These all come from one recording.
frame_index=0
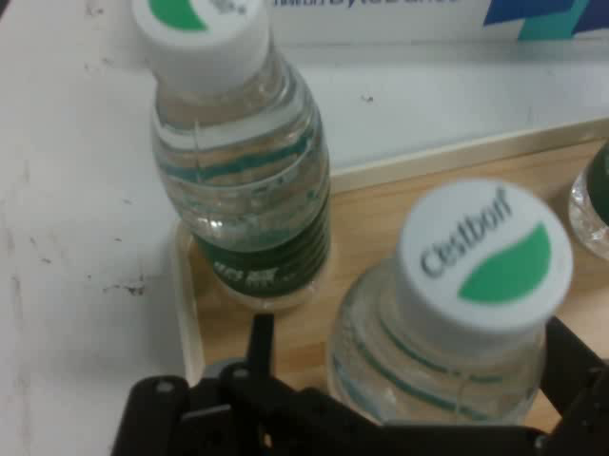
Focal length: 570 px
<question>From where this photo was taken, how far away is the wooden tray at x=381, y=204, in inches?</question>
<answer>12.5 in</answer>
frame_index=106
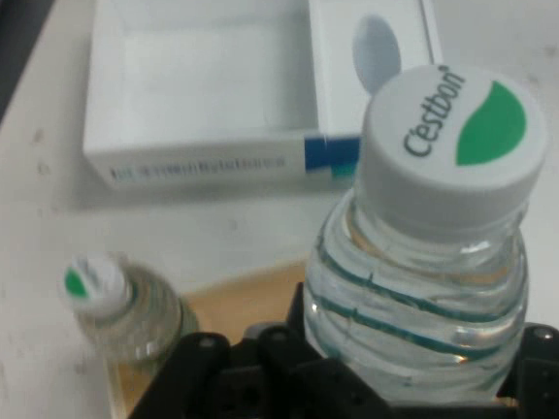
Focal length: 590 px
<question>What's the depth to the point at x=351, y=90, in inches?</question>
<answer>19.1 in</answer>
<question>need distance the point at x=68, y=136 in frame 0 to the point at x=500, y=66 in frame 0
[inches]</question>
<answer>10.3 in</answer>
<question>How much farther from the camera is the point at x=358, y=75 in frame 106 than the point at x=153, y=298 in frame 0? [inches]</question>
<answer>7.4 in</answer>
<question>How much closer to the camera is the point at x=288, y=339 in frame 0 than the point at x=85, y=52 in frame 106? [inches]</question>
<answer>12.6 in</answer>
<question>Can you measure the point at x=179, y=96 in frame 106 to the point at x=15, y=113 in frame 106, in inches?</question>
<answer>6.4 in</answer>
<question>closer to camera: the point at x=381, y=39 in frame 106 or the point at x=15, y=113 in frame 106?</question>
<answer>the point at x=381, y=39 in frame 106</answer>
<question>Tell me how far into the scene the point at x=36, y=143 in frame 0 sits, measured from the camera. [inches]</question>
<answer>13.5 in</answer>
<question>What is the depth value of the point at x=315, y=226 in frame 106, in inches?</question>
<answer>20.4 in</answer>
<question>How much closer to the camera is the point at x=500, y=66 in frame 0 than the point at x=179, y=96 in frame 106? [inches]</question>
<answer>9.0 in</answer>
